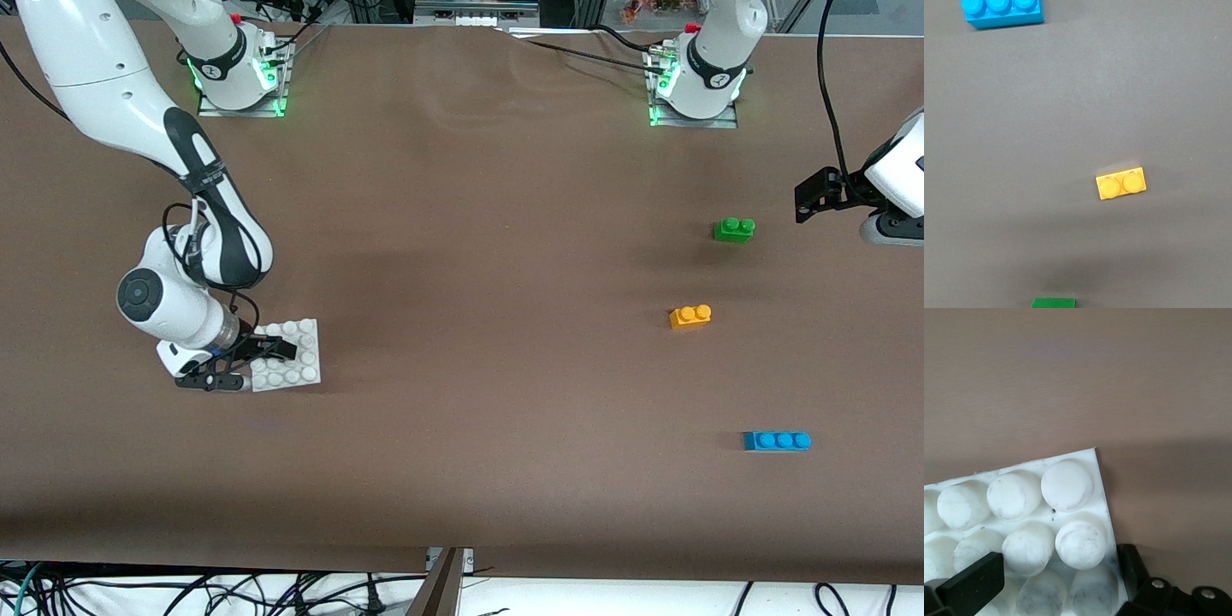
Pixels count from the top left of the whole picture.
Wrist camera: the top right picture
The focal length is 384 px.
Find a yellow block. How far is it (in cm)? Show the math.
Location: (1120, 184)
Edge pixels: (1098, 188), (1144, 178)
Apparent size = √((1144 - 1098)² + (188 - 178)²) = 47 px
Physical size ≈ 6.1 cm
Distance = focal length · physical size / apparent size = 384 · 6.1 / 47 = 49.8 cm
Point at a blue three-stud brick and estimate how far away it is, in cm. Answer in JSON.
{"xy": [1003, 7], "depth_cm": 45.5}
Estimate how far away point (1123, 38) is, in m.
0.503
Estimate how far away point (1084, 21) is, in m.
0.500
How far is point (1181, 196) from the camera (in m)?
0.539
